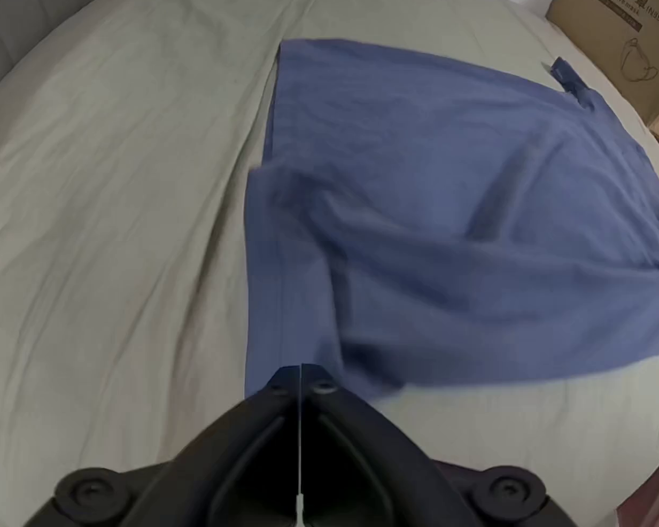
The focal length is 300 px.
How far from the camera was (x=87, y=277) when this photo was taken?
15.6 centimetres

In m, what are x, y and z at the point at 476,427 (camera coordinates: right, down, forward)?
(0.088, 0.097, 0.151)

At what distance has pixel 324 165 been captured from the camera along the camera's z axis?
207 mm

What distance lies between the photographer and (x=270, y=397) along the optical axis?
85 mm

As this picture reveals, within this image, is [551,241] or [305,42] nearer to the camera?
[551,241]

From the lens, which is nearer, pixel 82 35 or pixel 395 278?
pixel 395 278

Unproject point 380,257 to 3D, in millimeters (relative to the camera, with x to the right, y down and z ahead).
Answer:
(29, -3, 170)

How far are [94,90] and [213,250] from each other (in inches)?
10.48

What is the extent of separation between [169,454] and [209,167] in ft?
0.615

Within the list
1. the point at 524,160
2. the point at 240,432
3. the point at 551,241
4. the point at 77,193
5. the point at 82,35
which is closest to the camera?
the point at 240,432

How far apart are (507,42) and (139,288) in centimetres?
65.8

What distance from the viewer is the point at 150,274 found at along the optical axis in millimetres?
163

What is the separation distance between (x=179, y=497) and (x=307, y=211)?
163 millimetres

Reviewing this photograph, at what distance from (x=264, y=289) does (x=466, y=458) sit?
15.3 centimetres

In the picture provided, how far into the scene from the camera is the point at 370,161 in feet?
0.711

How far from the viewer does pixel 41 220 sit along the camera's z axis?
0.542ft

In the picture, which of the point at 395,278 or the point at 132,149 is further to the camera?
the point at 132,149

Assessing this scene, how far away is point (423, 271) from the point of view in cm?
17.0

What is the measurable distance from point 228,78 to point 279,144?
11.1 cm

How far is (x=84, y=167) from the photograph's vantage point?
0.189 metres

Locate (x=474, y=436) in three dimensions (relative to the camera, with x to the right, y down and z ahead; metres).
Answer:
(0.086, 0.101, 0.148)

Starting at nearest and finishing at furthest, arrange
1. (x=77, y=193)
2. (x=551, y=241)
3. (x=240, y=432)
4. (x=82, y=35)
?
1. (x=240, y=432)
2. (x=77, y=193)
3. (x=551, y=241)
4. (x=82, y=35)

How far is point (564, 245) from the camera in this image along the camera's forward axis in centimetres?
20.7
